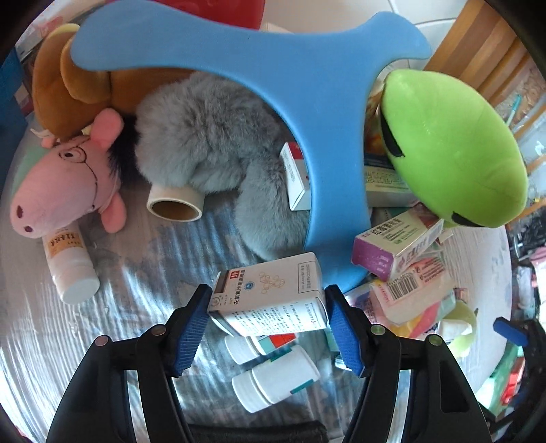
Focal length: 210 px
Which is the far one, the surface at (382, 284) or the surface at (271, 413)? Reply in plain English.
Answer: the surface at (271, 413)
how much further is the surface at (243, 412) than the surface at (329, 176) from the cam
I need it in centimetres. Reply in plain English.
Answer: Approximately 2.8 cm.
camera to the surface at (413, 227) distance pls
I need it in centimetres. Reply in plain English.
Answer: Maybe 11.6 cm.
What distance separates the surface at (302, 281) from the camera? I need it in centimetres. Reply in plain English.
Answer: That's 9.7 cm.
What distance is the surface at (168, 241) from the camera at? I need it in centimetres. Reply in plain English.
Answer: Roughly 16.7 cm.
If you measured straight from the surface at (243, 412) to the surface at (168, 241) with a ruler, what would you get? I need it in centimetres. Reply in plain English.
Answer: approx 16.5 cm
